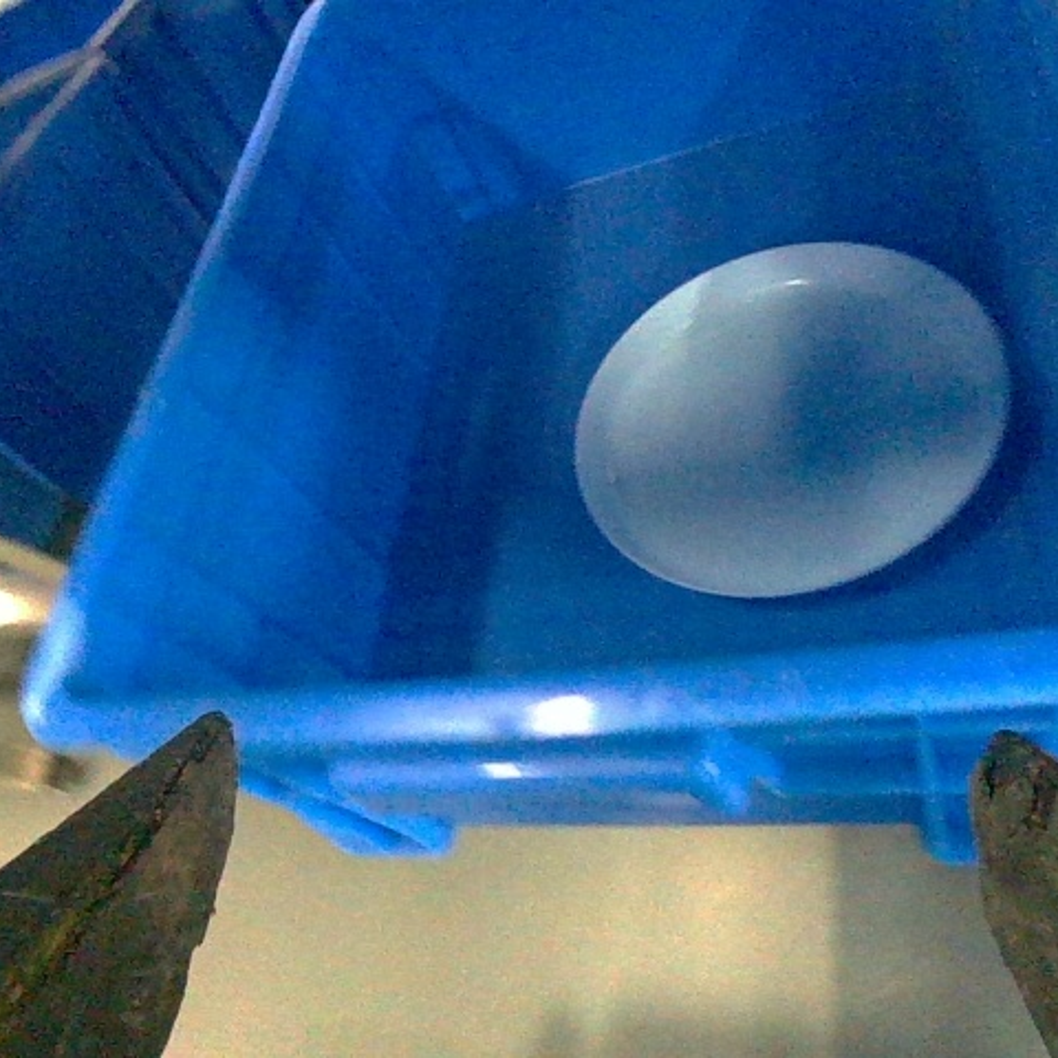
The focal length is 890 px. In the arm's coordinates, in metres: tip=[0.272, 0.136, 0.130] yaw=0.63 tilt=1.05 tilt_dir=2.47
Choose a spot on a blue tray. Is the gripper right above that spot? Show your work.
Blue tray: at (342, 549)
Where the gripper would land: (858, 913)
Gap right in the image: about -0.215 m
Gap up in the image: about 0.169 m
Image right, in the arm's axes = (cos(yaw), sin(yaw)) = (cos(0.63), sin(0.63)) = (0.808, 0.589)
Image up, in the arm's axes = (-sin(yaw), cos(yaw)) = (-0.589, 0.808)
Move = gap right * image right + gap up * image up = -0.215 * (0.808, 0.589) + 0.169 * (-0.589, 0.808) = (-0.273, 0.010) m
New position = tip + move = (0.272, 0.136) + (-0.273, 0.010) = (-0.001, 0.146) m
Length of the move = sqrt((-0.273)^2 + 0.010^2) = 0.273 m
Lined up (within 0.02 m)? 0.273 >= 0.02, so no
